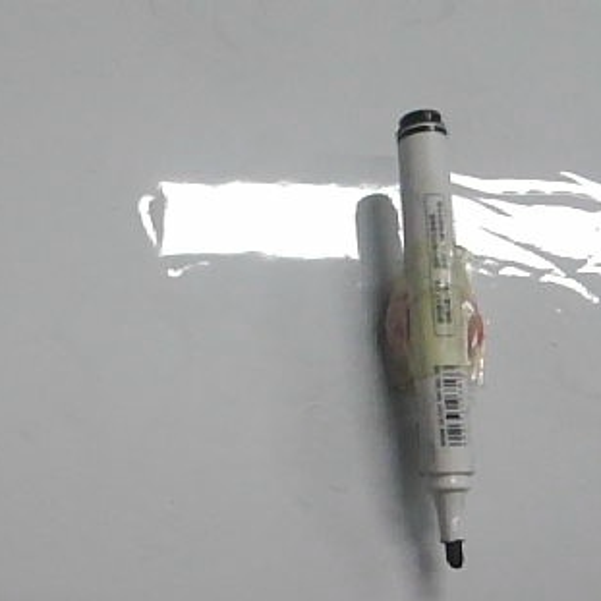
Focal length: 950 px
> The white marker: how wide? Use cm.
1.7 centimeters
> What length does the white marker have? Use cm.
13.8 centimeters
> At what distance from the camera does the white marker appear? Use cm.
28.2 centimeters
